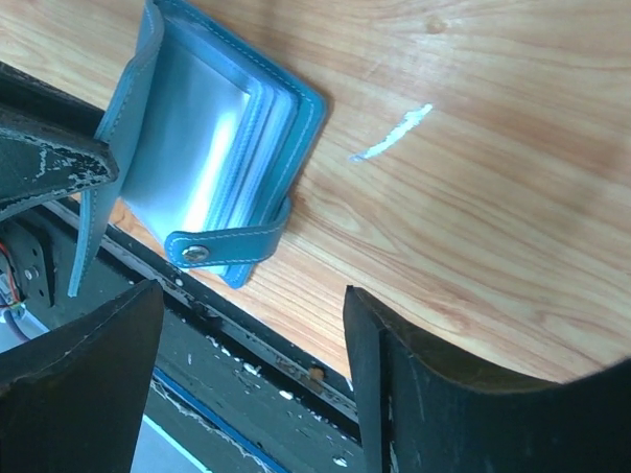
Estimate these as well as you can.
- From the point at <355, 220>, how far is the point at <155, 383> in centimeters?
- 20.3 cm
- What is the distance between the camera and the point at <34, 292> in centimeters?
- 34.0 cm
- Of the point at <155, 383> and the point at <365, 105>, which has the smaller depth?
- the point at <365, 105>
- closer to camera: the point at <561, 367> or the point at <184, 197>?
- the point at <561, 367>
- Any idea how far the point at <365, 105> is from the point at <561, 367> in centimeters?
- 10.6 cm
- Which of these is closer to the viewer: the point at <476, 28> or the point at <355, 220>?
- the point at <476, 28>
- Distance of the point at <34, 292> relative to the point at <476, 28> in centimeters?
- 36.0 cm
